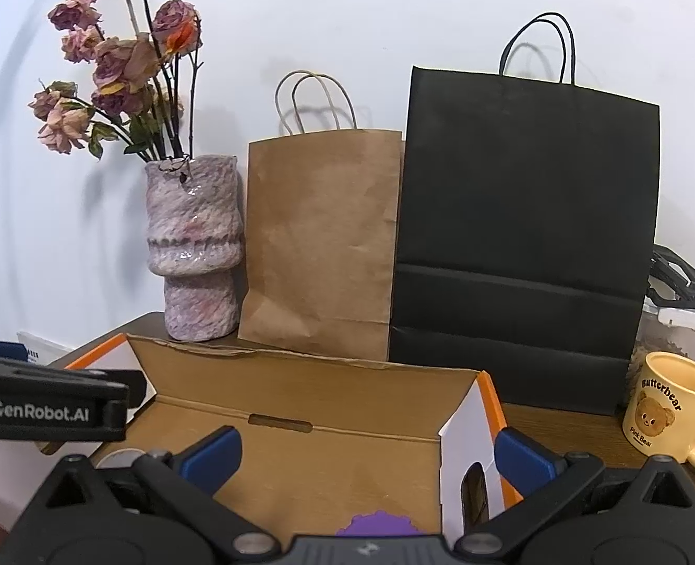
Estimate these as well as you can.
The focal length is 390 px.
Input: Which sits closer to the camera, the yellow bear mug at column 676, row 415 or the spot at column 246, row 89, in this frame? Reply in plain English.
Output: Closer: the yellow bear mug at column 676, row 415
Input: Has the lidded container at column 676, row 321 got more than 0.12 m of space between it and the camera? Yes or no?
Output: yes
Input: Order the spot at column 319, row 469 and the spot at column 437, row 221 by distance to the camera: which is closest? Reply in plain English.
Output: The spot at column 319, row 469 is the nearer one.
